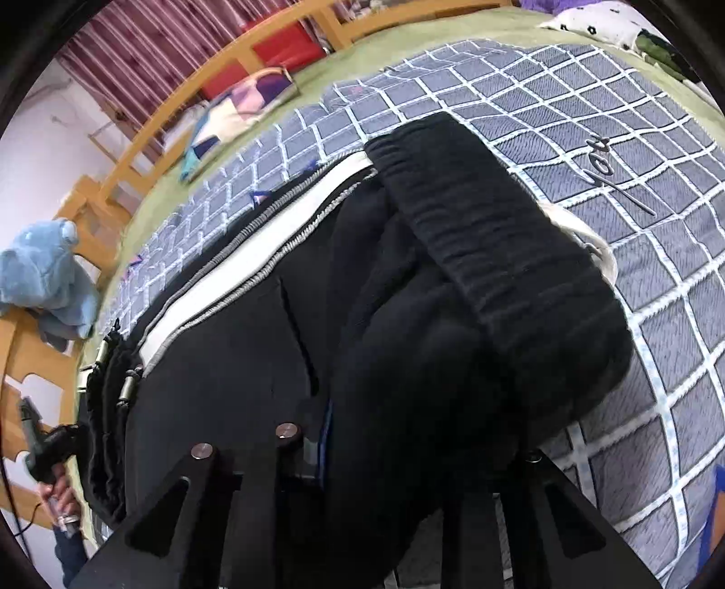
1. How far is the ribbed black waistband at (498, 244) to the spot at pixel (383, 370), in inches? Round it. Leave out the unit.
2
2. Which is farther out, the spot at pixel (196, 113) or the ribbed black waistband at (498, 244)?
spot at pixel (196, 113)
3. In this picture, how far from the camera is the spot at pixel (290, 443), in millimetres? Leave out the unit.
77
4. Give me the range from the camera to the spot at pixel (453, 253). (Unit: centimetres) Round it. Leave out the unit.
7
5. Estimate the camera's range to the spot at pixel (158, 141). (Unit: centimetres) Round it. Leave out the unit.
153
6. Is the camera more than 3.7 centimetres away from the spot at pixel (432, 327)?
yes
